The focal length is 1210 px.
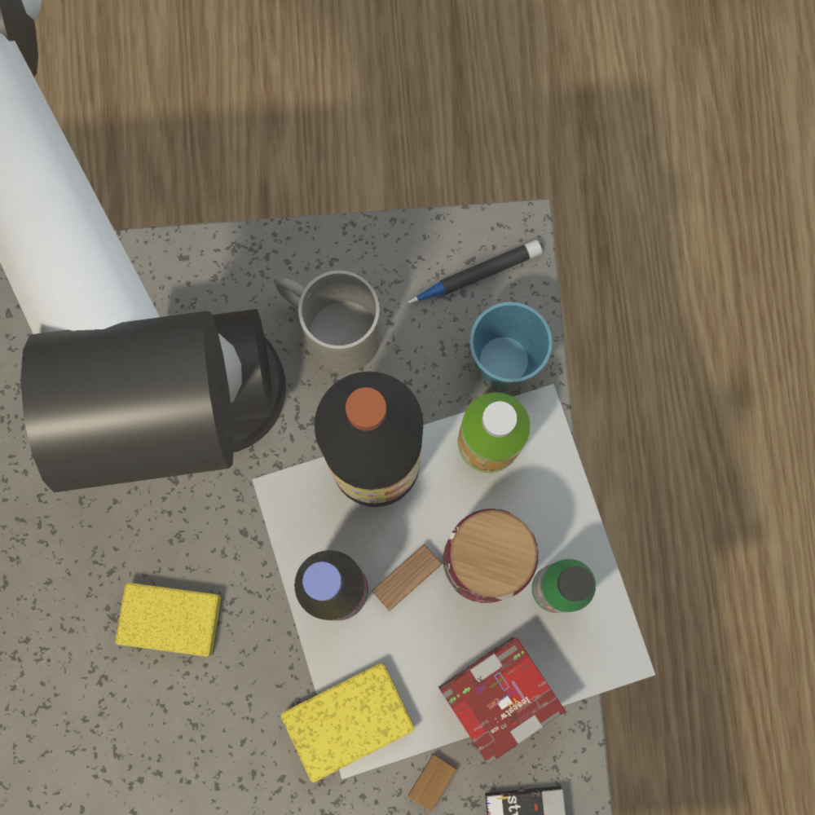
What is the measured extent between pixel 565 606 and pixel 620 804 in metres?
0.79

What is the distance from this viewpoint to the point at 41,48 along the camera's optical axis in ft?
6.36

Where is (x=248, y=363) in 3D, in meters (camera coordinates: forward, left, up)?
(1.076, 0.142, 0.039)

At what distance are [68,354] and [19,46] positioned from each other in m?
0.33

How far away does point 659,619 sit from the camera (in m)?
1.78

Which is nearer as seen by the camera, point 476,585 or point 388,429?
point 388,429

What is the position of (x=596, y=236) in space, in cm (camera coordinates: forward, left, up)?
(188.3, -29.6, 26.7)

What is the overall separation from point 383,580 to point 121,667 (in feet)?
0.88

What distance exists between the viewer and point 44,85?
1.93 m

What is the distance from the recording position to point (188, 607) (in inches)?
45.10

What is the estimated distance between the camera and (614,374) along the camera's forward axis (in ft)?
6.05

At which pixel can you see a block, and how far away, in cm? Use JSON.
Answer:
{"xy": [432, 782], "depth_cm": 113.3}

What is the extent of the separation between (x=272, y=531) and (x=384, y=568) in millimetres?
116

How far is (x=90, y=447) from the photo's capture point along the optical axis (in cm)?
72.4

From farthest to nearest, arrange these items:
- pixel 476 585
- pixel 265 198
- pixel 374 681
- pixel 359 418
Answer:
pixel 265 198, pixel 374 681, pixel 476 585, pixel 359 418

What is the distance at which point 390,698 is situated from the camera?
113.1 cm

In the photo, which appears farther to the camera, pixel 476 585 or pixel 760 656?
pixel 760 656

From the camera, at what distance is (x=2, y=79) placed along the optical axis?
2.805ft
